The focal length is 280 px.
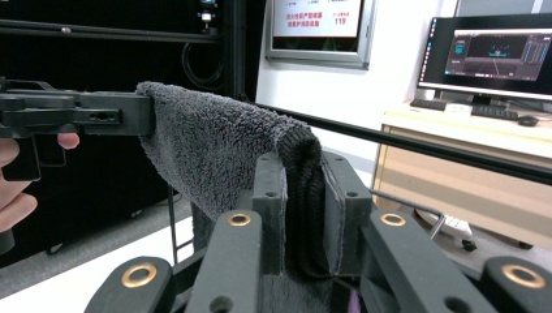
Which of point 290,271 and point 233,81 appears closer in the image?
point 290,271

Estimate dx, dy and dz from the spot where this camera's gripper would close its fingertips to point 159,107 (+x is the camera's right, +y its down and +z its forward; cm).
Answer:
(-8.2, -3.7, 6.6)

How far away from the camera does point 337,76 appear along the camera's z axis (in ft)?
4.623

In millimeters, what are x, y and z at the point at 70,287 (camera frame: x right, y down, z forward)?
(-326, 209, 447)

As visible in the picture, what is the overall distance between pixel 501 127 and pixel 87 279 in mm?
1376

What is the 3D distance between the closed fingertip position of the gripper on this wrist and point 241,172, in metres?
0.030

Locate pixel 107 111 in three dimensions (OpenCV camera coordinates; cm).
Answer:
(-9.8, -2.6, 16.4)

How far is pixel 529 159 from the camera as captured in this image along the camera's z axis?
996 millimetres

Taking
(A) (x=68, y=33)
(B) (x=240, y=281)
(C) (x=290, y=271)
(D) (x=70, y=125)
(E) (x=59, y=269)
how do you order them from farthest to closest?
(E) (x=59, y=269) → (A) (x=68, y=33) → (D) (x=70, y=125) → (C) (x=290, y=271) → (B) (x=240, y=281)

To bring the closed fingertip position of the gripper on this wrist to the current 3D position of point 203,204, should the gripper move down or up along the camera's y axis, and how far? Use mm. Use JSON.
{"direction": "down", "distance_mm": 22}

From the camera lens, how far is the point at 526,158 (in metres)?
1.001

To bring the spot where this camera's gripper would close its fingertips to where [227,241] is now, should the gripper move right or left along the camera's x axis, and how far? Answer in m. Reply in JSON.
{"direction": "left", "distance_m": 0.019}

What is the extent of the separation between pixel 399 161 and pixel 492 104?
0.586 m

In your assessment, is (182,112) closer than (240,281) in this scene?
No

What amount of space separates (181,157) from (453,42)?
65.31 inches

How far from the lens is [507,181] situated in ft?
3.580

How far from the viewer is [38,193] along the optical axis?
1.190 metres

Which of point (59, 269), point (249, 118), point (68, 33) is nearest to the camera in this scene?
point (249, 118)

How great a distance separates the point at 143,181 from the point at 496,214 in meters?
1.686

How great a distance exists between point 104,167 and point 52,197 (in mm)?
238

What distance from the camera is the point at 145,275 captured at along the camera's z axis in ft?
0.185

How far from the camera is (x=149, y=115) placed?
7.02 inches

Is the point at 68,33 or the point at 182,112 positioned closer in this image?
the point at 182,112

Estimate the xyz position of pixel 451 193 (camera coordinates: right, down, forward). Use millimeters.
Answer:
(770, 164, 1233)

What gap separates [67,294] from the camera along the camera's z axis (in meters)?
0.435

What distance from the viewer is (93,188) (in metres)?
1.362

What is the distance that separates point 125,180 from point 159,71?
1.966 feet
